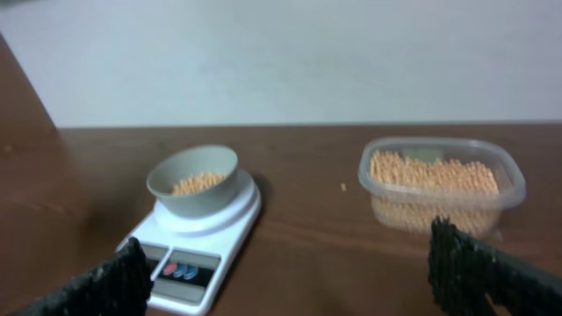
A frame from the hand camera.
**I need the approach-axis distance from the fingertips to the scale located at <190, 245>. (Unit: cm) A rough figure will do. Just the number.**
19

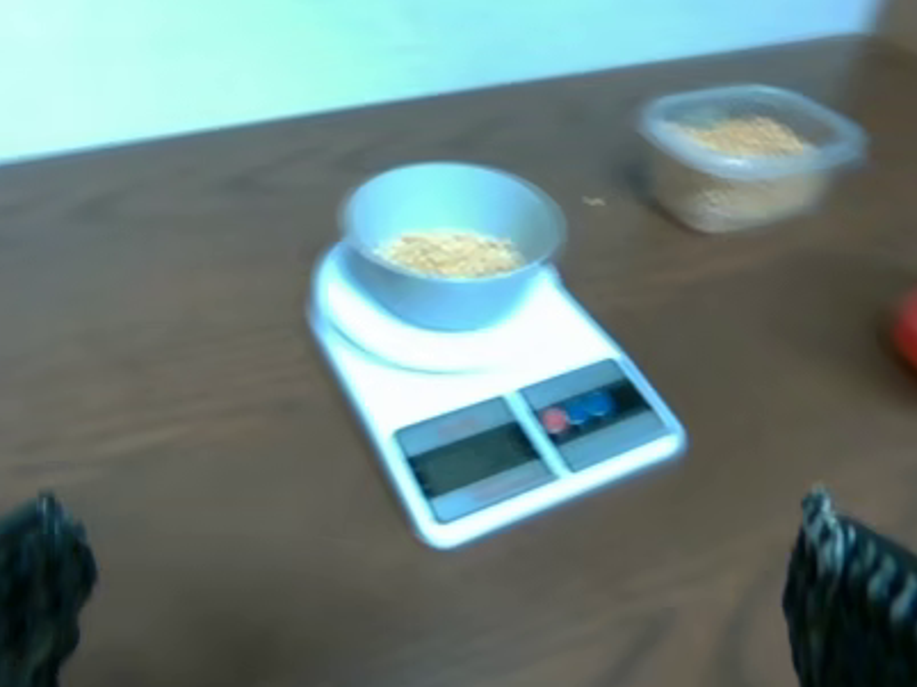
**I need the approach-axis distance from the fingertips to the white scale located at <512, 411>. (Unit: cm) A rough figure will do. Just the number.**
25

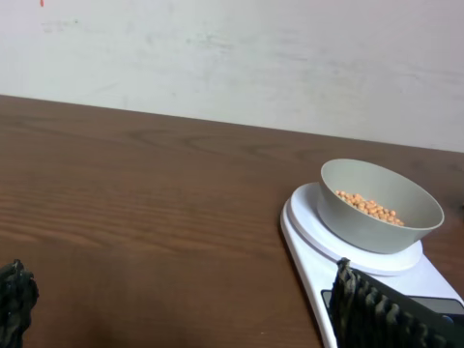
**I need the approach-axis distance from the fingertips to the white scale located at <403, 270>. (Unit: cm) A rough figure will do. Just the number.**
16

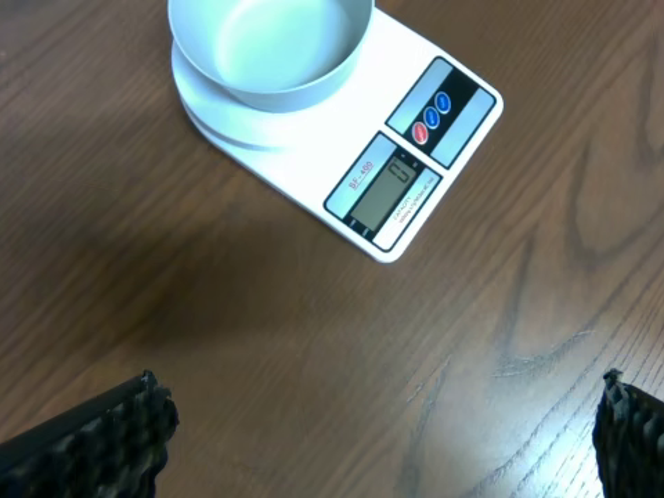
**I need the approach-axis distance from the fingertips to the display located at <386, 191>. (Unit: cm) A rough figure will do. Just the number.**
22

